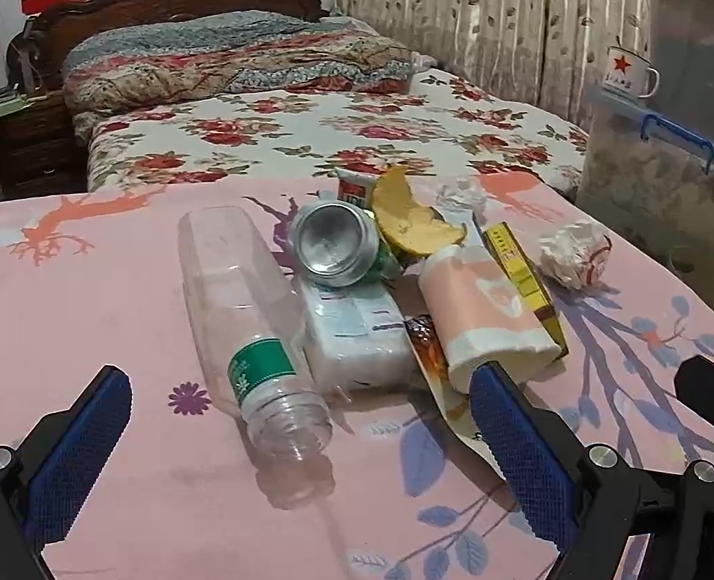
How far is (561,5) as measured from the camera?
113.2 cm

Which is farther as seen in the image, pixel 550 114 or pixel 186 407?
pixel 550 114

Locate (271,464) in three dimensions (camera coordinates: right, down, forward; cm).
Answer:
(-4.4, 9.6, 21.3)

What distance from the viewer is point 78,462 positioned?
0.071m

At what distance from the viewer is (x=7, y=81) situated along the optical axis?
140.6cm

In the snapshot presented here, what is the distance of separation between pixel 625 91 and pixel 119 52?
1.792 metres

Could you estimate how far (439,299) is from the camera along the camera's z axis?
0.798ft

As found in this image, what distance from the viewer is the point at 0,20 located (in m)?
1.199

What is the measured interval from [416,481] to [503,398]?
0.467ft

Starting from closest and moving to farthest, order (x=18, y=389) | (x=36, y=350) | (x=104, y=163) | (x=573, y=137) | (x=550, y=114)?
(x=18, y=389)
(x=36, y=350)
(x=104, y=163)
(x=573, y=137)
(x=550, y=114)

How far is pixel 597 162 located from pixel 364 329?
27.98 inches

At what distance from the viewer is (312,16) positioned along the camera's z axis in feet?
7.083

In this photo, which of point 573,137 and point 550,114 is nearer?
point 573,137

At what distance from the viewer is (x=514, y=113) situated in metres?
1.308

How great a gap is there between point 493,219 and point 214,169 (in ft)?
1.662

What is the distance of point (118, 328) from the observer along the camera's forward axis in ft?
0.904

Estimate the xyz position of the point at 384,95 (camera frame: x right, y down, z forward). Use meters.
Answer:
(0.121, -0.738, 1.492)

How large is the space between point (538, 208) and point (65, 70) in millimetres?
1912

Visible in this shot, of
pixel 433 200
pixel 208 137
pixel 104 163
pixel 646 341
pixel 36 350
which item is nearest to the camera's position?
pixel 36 350

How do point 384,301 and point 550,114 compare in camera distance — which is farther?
point 550,114

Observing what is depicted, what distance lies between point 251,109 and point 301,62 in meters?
0.446

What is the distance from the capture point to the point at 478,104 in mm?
1462

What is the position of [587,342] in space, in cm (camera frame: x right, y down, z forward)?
(20.3, 4.9, 33.0)
